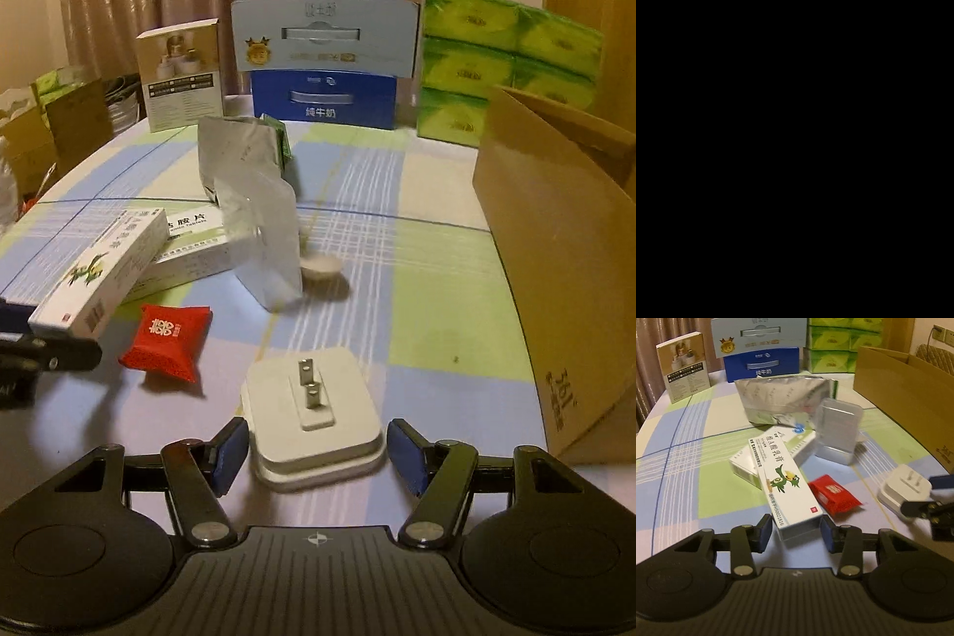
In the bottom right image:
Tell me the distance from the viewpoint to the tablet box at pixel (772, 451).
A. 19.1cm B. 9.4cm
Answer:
A
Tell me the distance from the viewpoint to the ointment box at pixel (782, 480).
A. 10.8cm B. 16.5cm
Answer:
B
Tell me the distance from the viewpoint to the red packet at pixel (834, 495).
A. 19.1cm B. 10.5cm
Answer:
A
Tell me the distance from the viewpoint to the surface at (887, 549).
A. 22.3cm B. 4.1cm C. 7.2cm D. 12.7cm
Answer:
C
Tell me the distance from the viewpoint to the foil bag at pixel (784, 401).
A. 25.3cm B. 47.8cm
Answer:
A
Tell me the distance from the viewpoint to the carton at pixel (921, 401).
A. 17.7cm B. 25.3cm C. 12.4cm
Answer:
B
